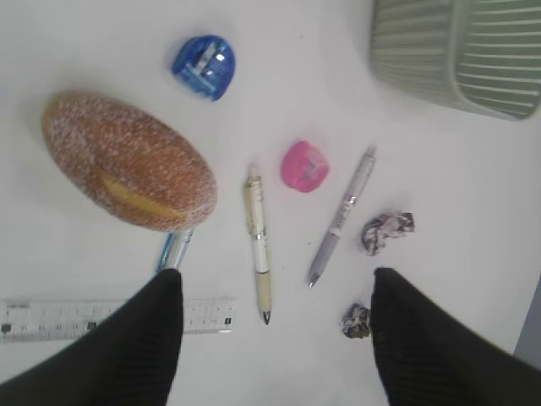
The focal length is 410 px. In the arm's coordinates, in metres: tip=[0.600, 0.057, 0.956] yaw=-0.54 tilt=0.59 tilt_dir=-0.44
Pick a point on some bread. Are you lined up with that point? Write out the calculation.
Bread: at (129, 161)
Spot straight below the gripper: (140, 183)
Offset right in the image ≈ -0.004 m
Offset up in the image ≈ 0.013 m
Image right, in the arm's axes = (cos(yaw), sin(yaw)) = (cos(-0.54), sin(-0.54)) = (0.858, -0.514)
Image up, in the arm's axes = (-sin(yaw), cos(yaw)) = (0.514, 0.858)
Move = offset right × image right + offset up × image up = -0.004 × (0.858, -0.514) + 0.013 × (0.514, 0.858) = (0.003, 0.013) m
New position = tip + move = (0.600, 0.057) + (0.003, 0.013) = (0.603, 0.070) m
Length of the move = √(0.003² + 0.013²) = 0.013 m
Lined up (within 0.02 m)? 0.013 < 0.02, so yes
